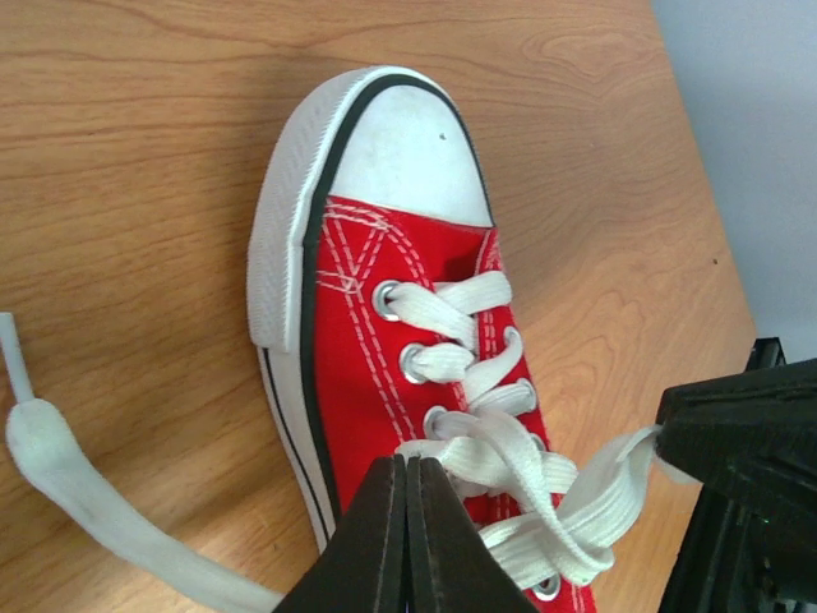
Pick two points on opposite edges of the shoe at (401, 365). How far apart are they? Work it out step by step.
Real size ≈ 7.3 cm
Endpoints: (272, 411), (514, 325)
Size in pixels = √((514 - 272)² + (411 - 325)²) = 257 px
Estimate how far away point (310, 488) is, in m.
0.136
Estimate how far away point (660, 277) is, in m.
0.375
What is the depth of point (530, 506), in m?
0.112
